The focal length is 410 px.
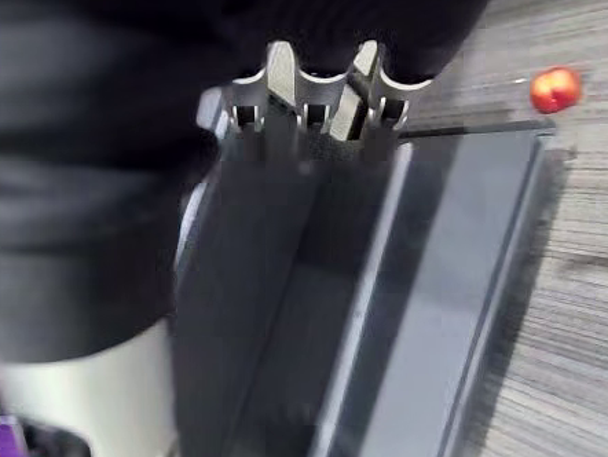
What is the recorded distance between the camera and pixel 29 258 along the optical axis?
5.4 centimetres

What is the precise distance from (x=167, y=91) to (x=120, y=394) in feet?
0.188

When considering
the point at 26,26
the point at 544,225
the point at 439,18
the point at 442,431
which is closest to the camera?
the point at 26,26

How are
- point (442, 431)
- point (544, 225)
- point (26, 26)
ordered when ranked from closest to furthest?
point (26, 26) → point (442, 431) → point (544, 225)

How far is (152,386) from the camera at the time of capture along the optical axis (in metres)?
0.081

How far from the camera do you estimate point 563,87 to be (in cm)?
68.0

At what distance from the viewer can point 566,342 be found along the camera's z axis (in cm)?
57.7

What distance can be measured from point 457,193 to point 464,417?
0.282 m

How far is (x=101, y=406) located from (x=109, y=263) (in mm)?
33

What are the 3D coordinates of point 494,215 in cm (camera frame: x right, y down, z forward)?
(23.1, -1.5, 54.3)

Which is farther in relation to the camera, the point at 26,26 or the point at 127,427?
the point at 127,427

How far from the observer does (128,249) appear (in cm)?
6.0

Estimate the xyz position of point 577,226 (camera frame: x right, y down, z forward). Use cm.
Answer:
(36.7, -0.2, 61.4)

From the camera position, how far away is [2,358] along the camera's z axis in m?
0.065

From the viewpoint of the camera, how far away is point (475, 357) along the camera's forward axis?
506 millimetres

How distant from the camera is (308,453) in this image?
1.939ft

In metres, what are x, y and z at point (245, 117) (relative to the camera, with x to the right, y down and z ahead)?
(-0.022, -0.042, 0.156)

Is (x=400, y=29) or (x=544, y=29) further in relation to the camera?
(x=544, y=29)

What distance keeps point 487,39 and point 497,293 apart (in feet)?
1.689

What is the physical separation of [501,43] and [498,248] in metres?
0.442

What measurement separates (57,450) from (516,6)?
3.037 feet

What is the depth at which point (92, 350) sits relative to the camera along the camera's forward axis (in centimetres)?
6.7

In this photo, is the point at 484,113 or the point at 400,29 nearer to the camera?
the point at 400,29
